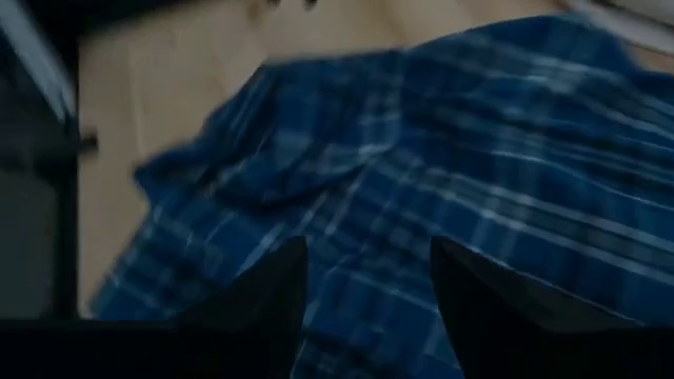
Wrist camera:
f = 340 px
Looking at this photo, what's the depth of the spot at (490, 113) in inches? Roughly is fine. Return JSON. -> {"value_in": 10}
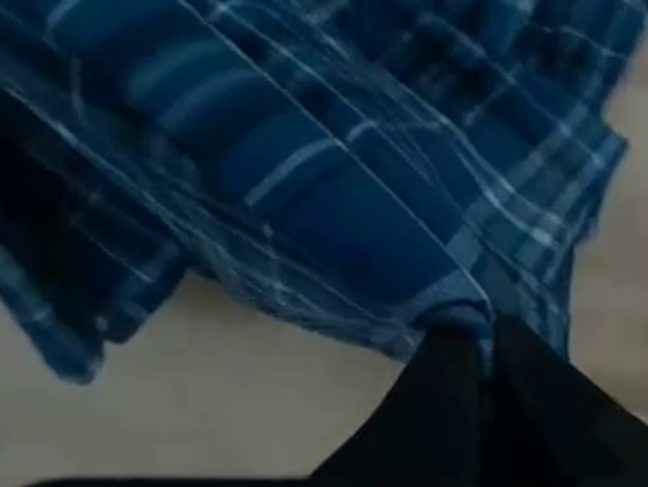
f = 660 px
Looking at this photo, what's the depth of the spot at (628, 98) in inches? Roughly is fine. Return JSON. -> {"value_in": 11}
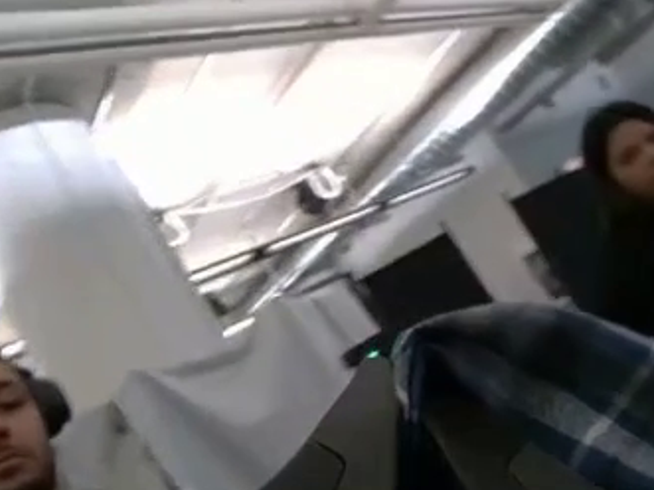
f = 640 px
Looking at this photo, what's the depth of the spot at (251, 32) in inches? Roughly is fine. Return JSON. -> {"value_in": 114}
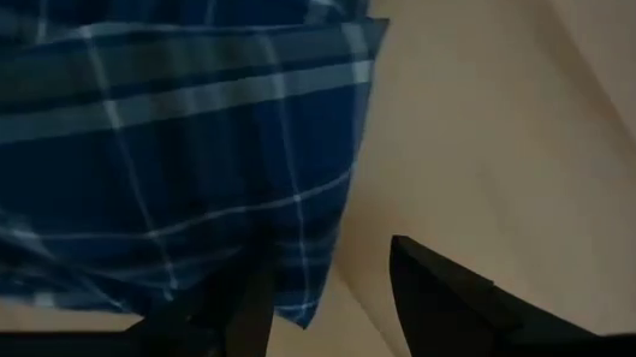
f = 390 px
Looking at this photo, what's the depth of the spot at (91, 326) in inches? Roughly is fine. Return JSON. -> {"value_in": 6}
